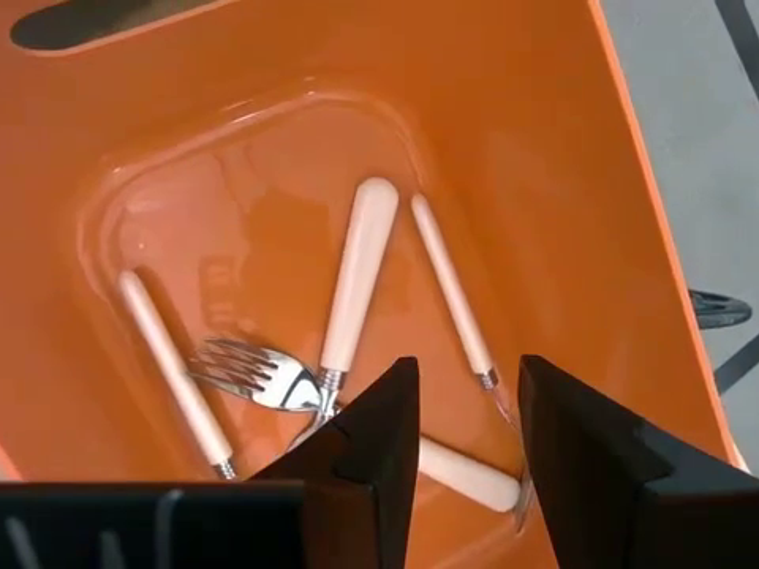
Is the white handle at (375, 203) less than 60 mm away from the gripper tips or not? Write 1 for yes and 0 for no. 0
